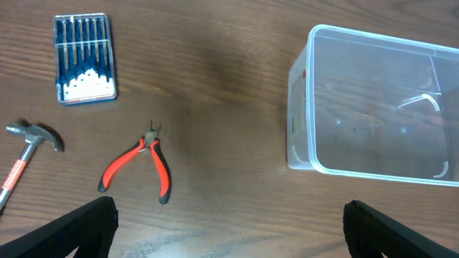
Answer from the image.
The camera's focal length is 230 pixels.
Input: If you cut the photo in half but wanted to keep the part of the container at pixel 374,108, which half would you keep, right or left?
Output: right
Input: If the two vertical halves of the frame changed places, would the drill-bit case at pixel 84,67 be found to the left of the centre line?
Output: no
Input: Is a small leftward camera yaw a good way to centre the container at pixel 374,108?
Output: no
